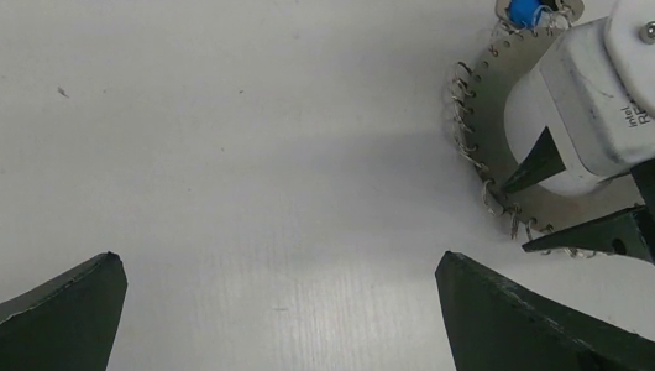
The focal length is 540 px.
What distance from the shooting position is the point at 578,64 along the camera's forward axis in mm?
209

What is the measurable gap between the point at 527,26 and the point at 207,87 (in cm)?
21.4

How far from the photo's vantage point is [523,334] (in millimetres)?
99

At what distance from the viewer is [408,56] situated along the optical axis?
338mm

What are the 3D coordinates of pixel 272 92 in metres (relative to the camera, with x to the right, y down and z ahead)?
(-0.032, -0.053, 0.308)

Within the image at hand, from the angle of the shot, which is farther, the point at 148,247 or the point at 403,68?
the point at 403,68

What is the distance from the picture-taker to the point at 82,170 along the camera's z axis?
27.0cm

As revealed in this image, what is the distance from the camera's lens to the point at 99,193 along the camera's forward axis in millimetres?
270

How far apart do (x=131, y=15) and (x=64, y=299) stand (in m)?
0.234

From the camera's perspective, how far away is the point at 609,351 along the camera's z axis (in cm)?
8.2

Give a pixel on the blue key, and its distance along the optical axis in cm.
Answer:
(527, 3), 36.7 cm

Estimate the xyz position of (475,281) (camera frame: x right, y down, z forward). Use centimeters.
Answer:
(3.3, 2.2, 12.5)

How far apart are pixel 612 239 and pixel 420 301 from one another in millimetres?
103

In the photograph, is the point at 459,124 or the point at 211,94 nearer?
the point at 211,94

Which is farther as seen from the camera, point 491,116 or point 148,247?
point 491,116

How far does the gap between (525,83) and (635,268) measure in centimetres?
13.3

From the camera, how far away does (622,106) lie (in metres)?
0.204

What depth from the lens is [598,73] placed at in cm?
20.7
